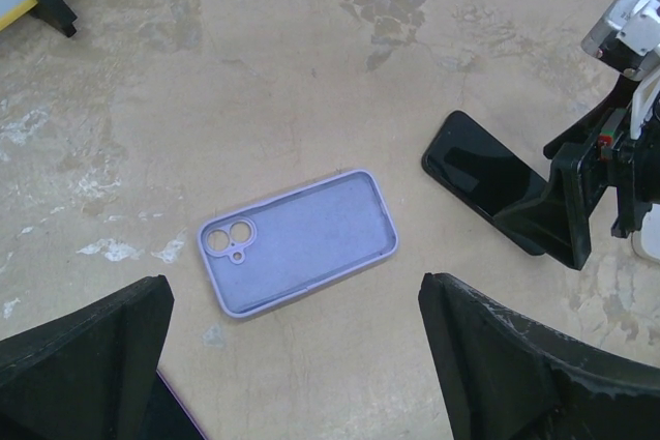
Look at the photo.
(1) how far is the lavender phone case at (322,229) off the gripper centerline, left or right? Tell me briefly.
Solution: Around 9 millimetres to the right.
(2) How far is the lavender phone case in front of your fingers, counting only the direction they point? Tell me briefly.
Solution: Around 147 millimetres forward.
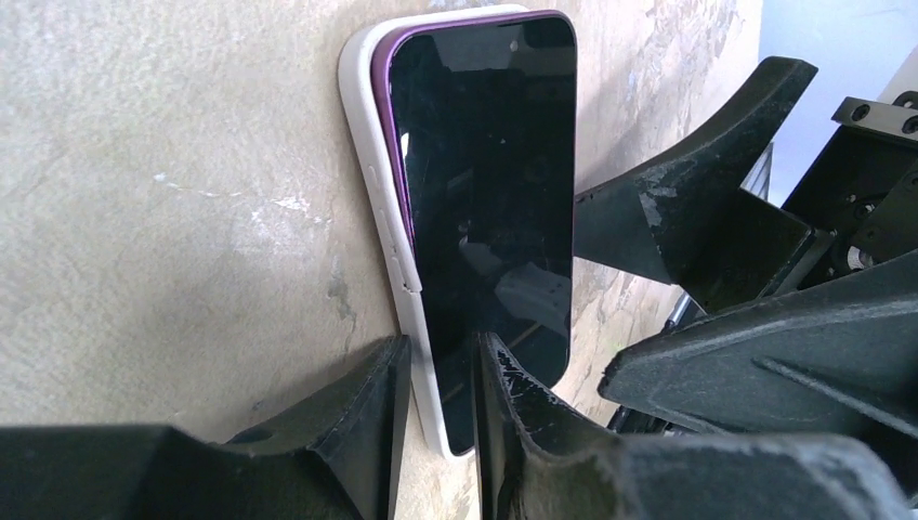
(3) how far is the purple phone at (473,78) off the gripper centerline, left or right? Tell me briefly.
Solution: Around 10 millimetres to the right.
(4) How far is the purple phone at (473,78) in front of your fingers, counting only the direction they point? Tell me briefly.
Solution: Around 37 millimetres forward.
